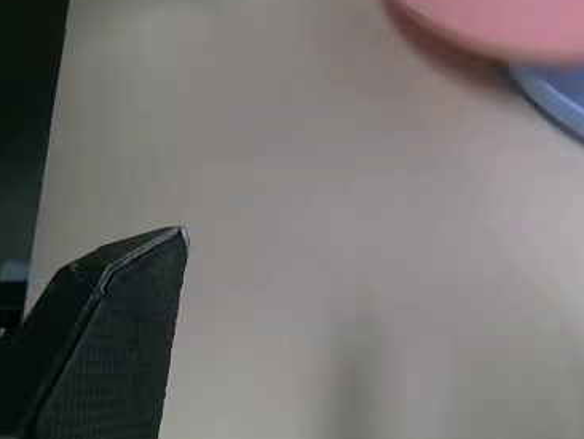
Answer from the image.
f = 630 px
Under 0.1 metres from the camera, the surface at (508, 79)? No
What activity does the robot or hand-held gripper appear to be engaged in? Handling dishes or similar items
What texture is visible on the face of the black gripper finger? Fine grid-like ridges
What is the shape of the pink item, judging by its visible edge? Round
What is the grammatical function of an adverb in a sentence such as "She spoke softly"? The adverb modifies the verb by describing how the action is performed.
